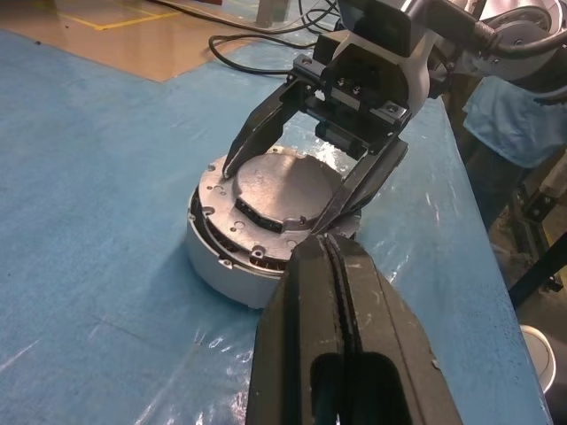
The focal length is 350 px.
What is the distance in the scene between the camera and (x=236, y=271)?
0.539 feet

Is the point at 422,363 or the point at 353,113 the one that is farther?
the point at 353,113

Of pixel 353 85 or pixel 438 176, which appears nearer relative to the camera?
pixel 353 85

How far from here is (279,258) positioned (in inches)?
6.57

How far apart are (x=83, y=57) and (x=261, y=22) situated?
0.419 meters

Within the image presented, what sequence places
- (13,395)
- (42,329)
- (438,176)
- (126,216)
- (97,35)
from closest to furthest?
1. (13,395)
2. (42,329)
3. (126,216)
4. (438,176)
5. (97,35)

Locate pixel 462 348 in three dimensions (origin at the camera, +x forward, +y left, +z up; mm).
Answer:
(190, -99, -74)

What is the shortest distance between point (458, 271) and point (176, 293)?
18.9cm

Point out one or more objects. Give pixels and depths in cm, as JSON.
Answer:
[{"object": "lid", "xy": [284, 181], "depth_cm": 19.6}, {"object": "motor housing", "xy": [221, 258], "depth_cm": 16.9}]

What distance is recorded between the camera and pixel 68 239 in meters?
0.190

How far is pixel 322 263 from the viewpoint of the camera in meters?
0.079

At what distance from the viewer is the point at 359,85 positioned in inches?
7.57

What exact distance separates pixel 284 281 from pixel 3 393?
12.6cm

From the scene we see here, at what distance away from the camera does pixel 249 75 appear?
1.564 ft

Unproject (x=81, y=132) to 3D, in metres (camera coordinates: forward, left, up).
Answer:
(0.276, 0.164, 0.067)

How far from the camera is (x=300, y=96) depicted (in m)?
0.217

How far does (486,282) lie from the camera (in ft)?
0.790

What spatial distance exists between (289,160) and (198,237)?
0.073 m
